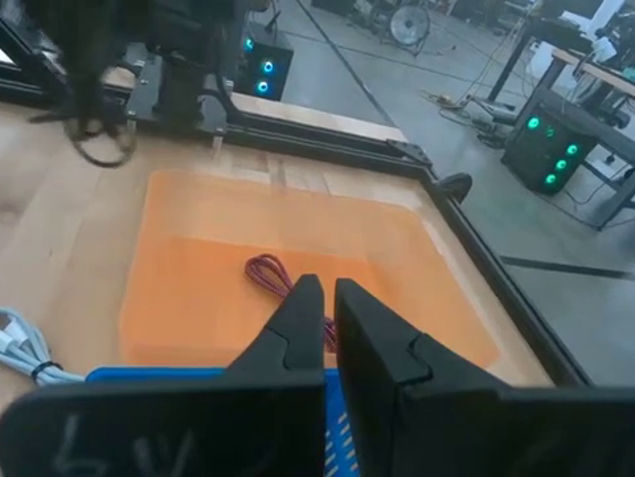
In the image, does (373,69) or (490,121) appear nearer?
(490,121)

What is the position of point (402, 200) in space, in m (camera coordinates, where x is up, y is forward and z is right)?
(0.052, 0.597, 0.116)

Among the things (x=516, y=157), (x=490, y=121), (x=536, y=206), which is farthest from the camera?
(x=490, y=121)

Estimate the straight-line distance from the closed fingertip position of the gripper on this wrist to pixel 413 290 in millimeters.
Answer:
310

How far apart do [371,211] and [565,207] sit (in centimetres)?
338.6

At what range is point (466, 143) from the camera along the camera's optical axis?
381.3 centimetres

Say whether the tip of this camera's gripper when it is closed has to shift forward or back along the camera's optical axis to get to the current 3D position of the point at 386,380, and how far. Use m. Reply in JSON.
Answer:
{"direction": "back", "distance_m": 0.043}

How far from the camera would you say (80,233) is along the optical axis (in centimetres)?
36.1

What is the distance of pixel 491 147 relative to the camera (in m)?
3.895

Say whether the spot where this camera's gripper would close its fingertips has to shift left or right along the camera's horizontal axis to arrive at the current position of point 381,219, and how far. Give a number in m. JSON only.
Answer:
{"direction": "right", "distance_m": 0.059}

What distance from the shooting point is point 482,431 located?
42 mm

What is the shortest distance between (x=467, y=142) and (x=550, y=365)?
3.751m

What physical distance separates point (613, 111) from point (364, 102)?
191.8cm

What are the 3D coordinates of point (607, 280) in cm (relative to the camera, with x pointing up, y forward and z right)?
(-24.3, 256.1, 168.7)

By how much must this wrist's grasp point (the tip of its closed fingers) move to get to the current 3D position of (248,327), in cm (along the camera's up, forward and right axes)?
(-5.3, 23.0, -6.1)

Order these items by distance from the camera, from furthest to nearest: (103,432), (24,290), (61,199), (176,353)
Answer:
(61,199), (24,290), (176,353), (103,432)

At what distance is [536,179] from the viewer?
11.076ft

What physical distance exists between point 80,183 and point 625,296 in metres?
2.878

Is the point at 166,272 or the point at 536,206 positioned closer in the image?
the point at 166,272

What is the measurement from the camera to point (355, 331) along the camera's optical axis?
8.3 centimetres

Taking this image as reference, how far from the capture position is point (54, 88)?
495 millimetres

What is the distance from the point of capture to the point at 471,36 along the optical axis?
15.198 feet

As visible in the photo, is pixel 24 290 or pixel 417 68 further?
pixel 417 68

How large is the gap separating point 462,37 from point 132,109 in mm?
4946

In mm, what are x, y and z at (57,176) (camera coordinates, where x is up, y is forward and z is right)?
(61, 410, -259)

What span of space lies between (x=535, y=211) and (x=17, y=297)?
10.780 feet

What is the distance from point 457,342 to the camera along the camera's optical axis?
1.119 ft
